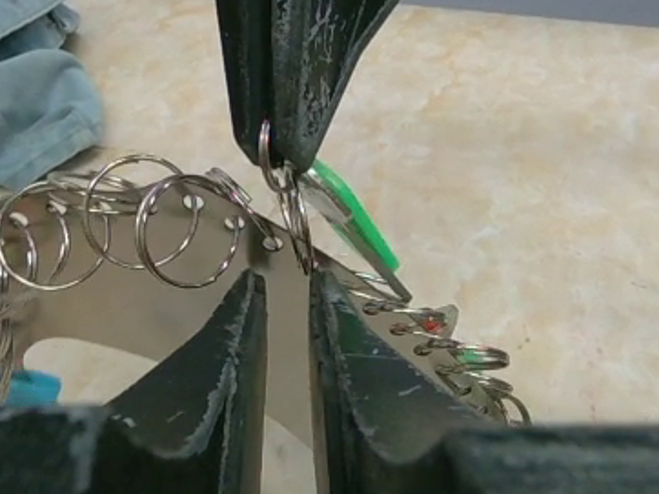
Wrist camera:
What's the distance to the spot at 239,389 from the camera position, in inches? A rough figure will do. 4 inches from the camera.
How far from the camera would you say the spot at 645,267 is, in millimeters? The spot at 645,267 sits about 368 millimeters away.
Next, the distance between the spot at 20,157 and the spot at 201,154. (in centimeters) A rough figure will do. ~13 centimeters
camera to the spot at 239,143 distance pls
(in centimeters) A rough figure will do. Around 13 centimeters.
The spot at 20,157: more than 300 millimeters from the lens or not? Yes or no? yes
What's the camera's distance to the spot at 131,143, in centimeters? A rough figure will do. It's 50 centimeters away.
